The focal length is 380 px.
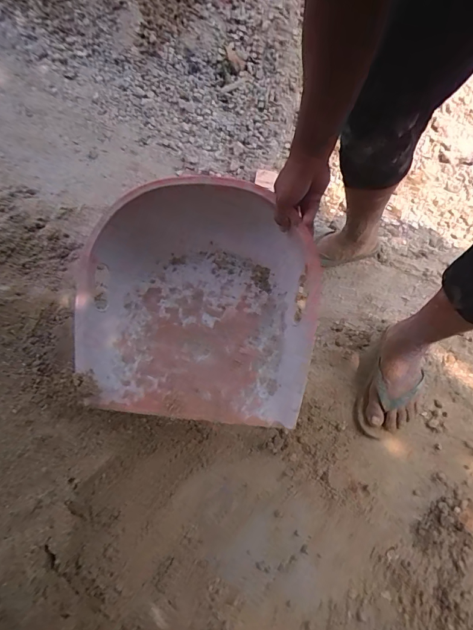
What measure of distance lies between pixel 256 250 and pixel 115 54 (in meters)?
1.022

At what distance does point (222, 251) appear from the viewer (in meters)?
0.775

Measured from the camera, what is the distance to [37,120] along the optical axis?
1244 millimetres

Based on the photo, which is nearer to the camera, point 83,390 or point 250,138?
point 83,390

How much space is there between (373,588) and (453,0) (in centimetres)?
91.4

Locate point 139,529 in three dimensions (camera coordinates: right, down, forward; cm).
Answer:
(-17.1, 37.8, 67.0)

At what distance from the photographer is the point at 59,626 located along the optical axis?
51.0 cm

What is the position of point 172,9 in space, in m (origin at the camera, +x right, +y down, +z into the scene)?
(-0.205, -0.984, 1.228)

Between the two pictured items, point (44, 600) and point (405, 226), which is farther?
point (405, 226)

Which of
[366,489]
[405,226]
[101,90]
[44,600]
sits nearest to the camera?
[44,600]

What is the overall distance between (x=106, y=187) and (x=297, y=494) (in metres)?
0.953

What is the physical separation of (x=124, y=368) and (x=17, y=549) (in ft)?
0.997

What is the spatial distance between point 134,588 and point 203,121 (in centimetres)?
119.4

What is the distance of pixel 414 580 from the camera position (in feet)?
2.267

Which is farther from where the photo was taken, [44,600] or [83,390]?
[83,390]

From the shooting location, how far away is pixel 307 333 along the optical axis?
0.630 metres

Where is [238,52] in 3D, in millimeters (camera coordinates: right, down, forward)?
(5, -817, 1187)

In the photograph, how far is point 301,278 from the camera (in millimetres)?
671

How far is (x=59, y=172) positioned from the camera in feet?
3.744

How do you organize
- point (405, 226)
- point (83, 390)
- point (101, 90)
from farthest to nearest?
point (101, 90)
point (405, 226)
point (83, 390)

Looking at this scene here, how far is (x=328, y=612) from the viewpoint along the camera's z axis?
0.667 meters

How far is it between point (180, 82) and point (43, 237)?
0.673m

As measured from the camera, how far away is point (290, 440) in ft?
2.609
